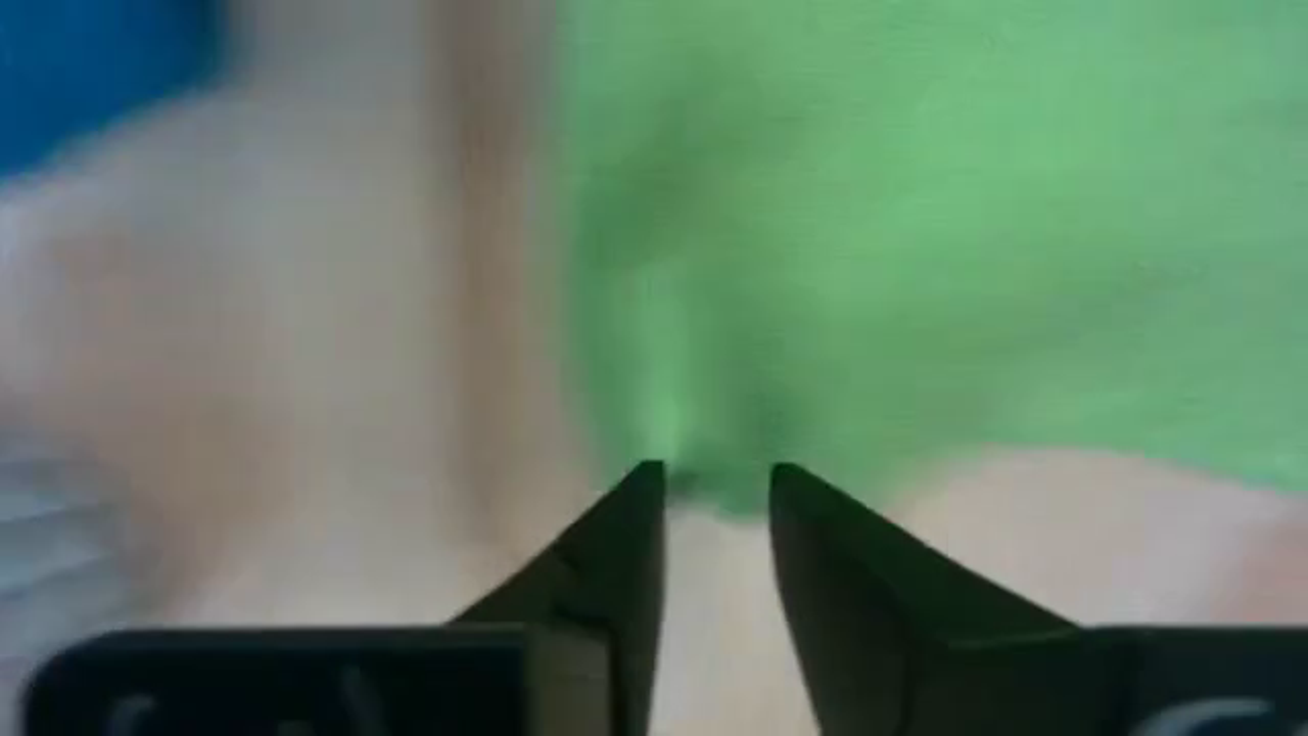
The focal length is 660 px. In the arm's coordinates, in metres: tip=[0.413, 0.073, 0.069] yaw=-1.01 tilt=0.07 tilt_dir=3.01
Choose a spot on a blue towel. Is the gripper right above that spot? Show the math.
Blue towel: at (103, 58)
Where the gripper would land: (713, 359)
Offset right in the picture ≈ -0.108 m
Offset up in the picture ≈ 0.067 m
Picture right, in the arm's axes = (cos(yaw), sin(yaw)) = (cos(-1.01), sin(-1.01)) = (0.532, -0.847)
Picture up, in the arm's axes = (-sin(yaw), cos(yaw)) = (0.847, 0.532)
Move = offset right × picture right + offset up × picture up = -0.108 × (0.532, -0.847) + 0.067 × (0.847, 0.532) = (-0.001, 0.127) m
Goal = tip + move = (0.413, 0.073) + (-0.001, 0.127) = (0.412, 0.200) m
Length of the move = √((-0.001)² + 0.127²) = 0.127 m
Lined up (within 0.02 m)? 0.127 ≥ 0.02, so no
